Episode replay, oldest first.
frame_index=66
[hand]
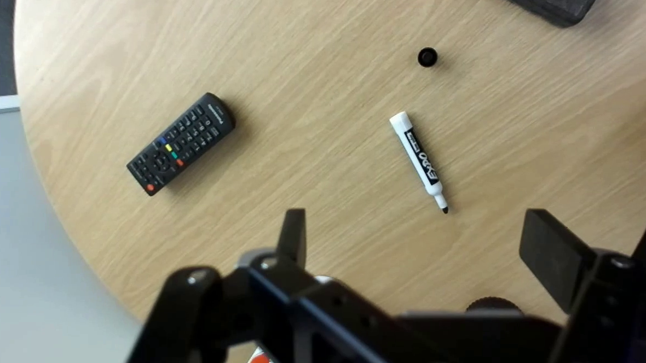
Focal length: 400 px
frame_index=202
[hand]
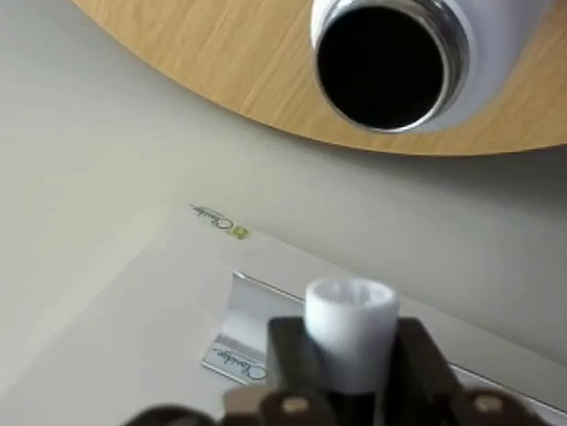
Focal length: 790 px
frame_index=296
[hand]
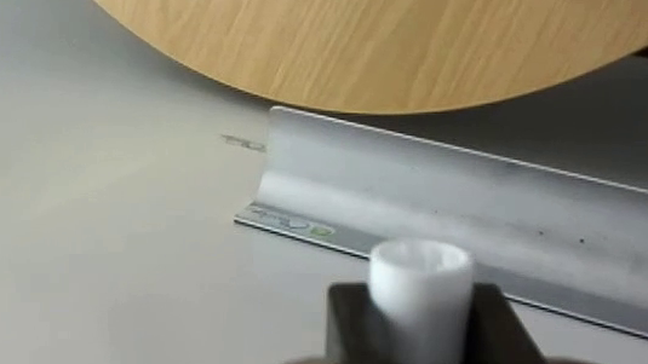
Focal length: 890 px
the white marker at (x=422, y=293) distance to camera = 6in
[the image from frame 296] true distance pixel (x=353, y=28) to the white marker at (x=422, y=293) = 21in
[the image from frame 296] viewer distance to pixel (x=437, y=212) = 18in
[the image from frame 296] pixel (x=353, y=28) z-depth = 27in
